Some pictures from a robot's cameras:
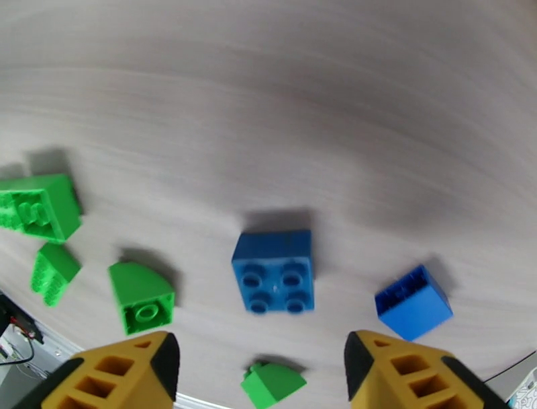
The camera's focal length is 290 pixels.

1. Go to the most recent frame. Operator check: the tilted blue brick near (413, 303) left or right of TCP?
Right!
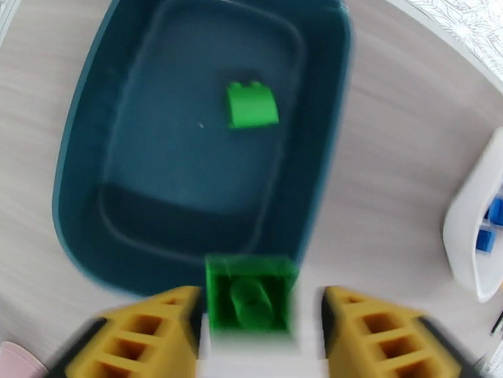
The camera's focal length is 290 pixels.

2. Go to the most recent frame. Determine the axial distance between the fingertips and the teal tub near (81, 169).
Estimated 9 centimeters.
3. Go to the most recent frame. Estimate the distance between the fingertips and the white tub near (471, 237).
Estimated at 26 centimeters.
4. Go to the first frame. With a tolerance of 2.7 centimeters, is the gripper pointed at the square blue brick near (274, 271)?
Yes
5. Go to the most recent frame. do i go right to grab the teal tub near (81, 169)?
No
